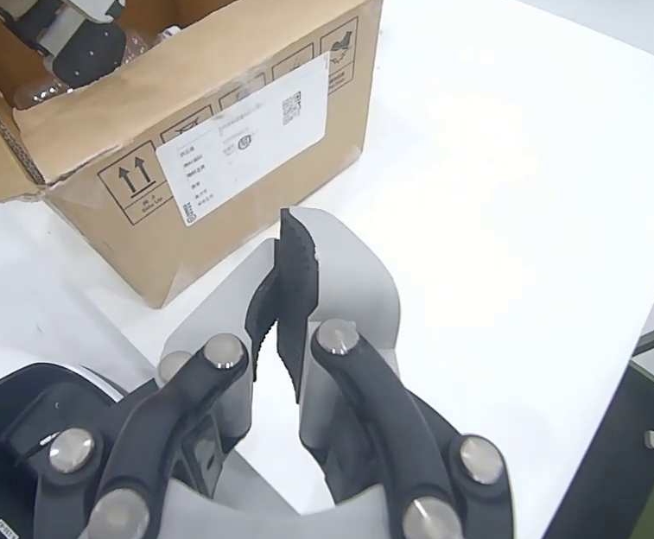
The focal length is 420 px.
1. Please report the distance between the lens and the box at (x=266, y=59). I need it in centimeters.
approximately 22.5 centimeters
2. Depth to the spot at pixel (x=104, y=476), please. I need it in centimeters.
approximately 6.2 centimeters
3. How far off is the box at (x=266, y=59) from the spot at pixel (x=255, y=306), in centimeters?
approximately 17.9 centimeters
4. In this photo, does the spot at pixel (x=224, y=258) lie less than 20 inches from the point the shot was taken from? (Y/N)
Y
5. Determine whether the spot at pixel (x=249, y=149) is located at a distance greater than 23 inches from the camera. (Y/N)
N
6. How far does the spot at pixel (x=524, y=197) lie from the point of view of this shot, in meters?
approximately 0.380 meters
